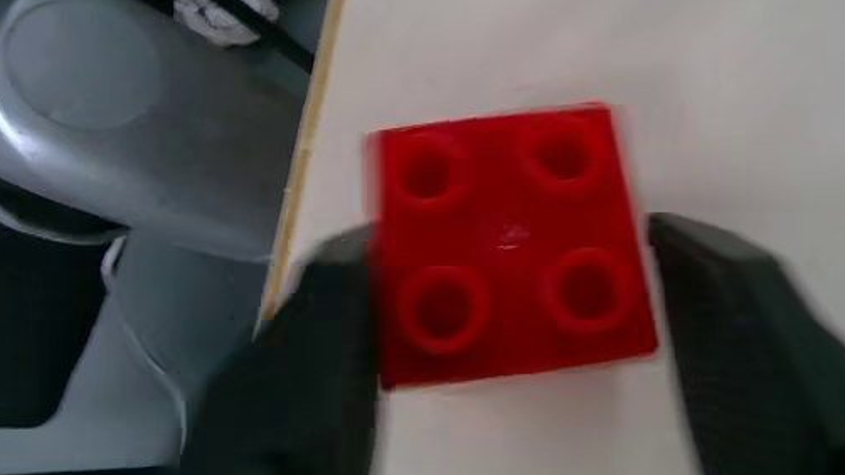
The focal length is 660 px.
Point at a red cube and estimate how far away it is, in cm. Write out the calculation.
Position in the image: (514, 243)
Edge pixels: (373, 261), (637, 229)
Apparent size = sqrt((637 - 373)^2 + (261 - 229)^2) = 266 px
Actual size: about 3.6 cm
Distance from the camera = focal length * actual size / apparent size = 660 * 3.6 / 266 = 8.9 cm
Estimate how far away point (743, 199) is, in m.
0.118
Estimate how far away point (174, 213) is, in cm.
30.5
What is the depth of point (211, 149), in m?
0.314
